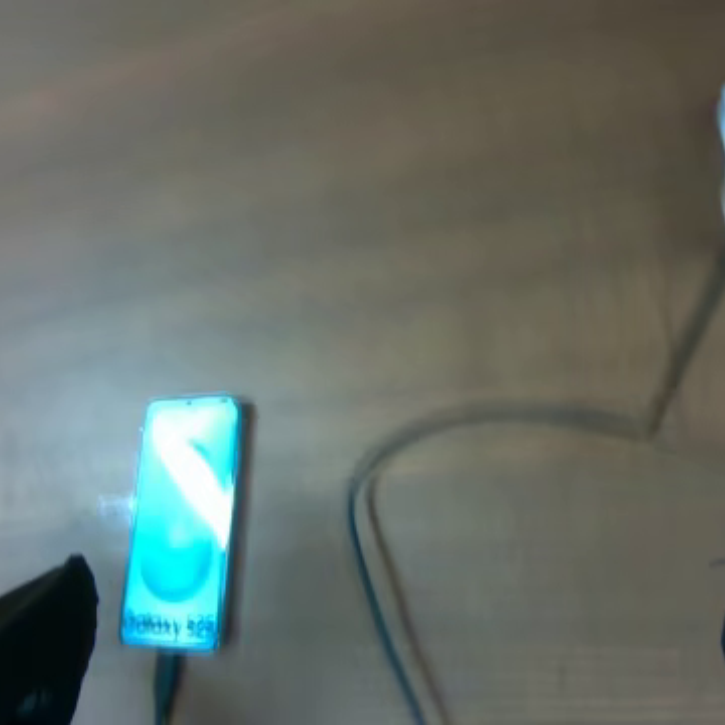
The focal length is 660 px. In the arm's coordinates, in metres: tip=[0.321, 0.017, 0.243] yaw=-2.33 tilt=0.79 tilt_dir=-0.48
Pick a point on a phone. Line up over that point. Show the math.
Phone: pixel (192, 431)
Where the gripper would land: (548, 585)
Error right in the picture ≈ -0.216 m
Error up in the picture ≈ 0.089 m
Picture right, in the arm's axes = (cos(yaw), sin(yaw)) = (cos(-2.33), sin(-2.33)) = (-0.688, -0.725)
Picture up, in the arm's axes = (-sin(yaw), cos(yaw)) = (0.725, -0.688)
Move = error right * picture right + error up * picture up = -0.216 * (-0.688, -0.725) + 0.089 * (0.725, -0.688) = (0.213, 0.095) m
Goal = tip + move = (0.321, 0.017) + (0.213, 0.095) = (0.534, 0.112) m
Length of the move = sqrt(0.213^2 + 0.095^2) = 0.233 m
Lined up before moving (within 0.02 m)? 0.233 >= 0.02, so no
